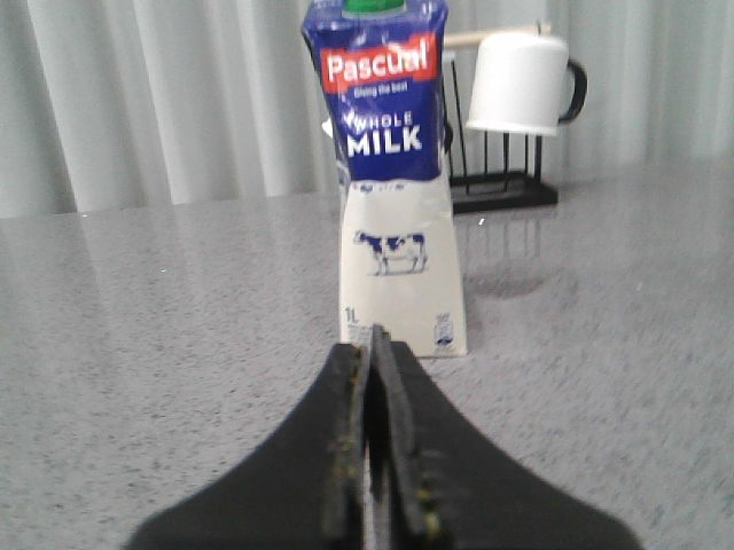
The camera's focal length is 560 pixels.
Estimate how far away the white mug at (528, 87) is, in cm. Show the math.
True size ≈ 9.0 cm
Opposite edges: (523, 133), (534, 35)
Size in the image = √((534 − 523)² + (133 − 35)²) = 99 px
Distance from the camera = focal length × true size / size in the image = 560 × 9.0 / 99 = 50.9 cm
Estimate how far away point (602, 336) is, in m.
0.337
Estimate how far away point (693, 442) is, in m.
0.244
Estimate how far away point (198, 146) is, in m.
0.769
